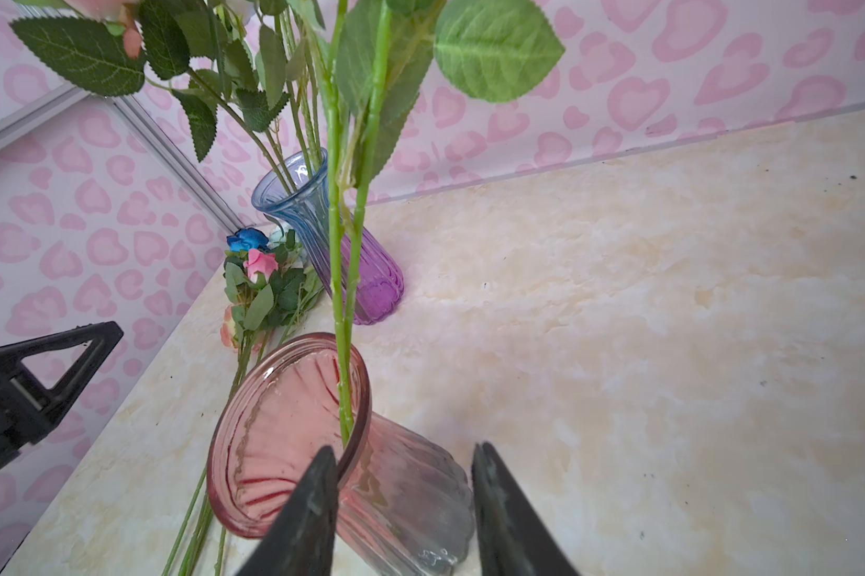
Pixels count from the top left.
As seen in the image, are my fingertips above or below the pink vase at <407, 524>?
Above
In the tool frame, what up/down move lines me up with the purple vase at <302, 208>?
Down 1.3 inches
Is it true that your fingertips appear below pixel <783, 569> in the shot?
No
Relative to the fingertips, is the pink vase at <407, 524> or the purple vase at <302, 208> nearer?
The pink vase
